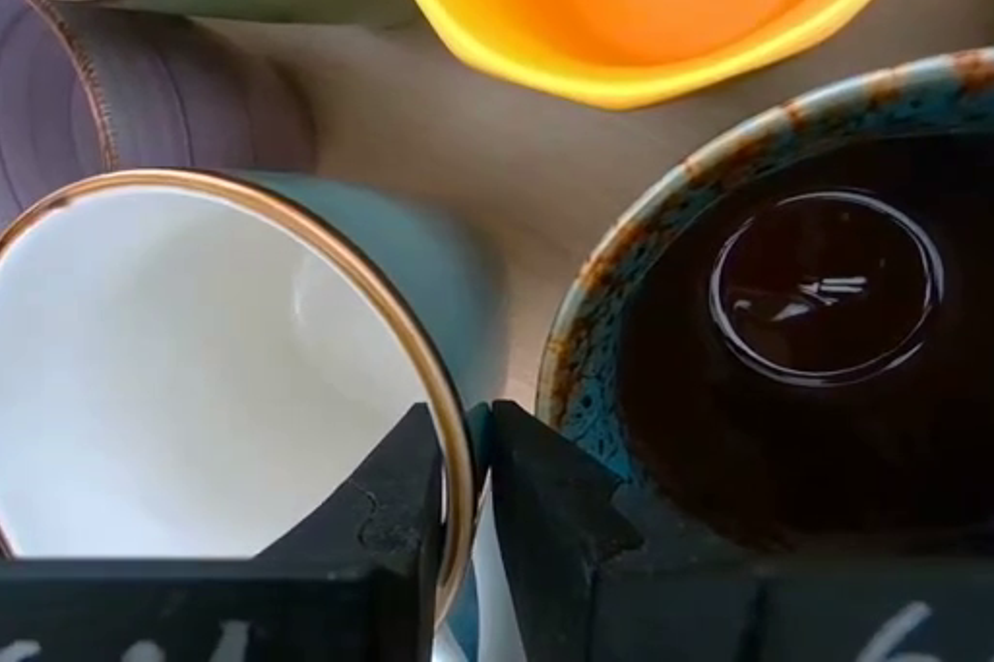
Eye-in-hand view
Operator: how much further forward from fingertips to the dark brown mug at 783,297
Give it in centimeters.
Robot: 6.8
Operator: distance gripper fingertips→the orange mug at 628,22, in centimeters?
Robot: 13.2
Operator: Find the left/right offset of the dark brown mug at 783,297 relative to the tips of the gripper. Give it in centimeters.
Robot: right 9.3
